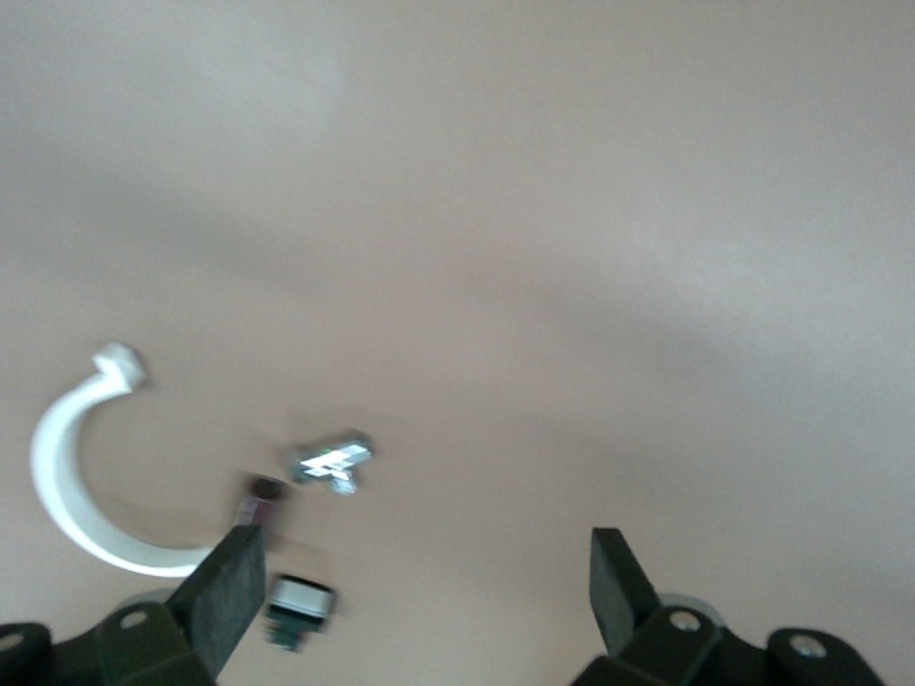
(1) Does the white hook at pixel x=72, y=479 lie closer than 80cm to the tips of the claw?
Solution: yes
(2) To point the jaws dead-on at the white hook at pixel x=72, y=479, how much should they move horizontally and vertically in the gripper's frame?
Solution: 28.7cm left, then 5.9cm down
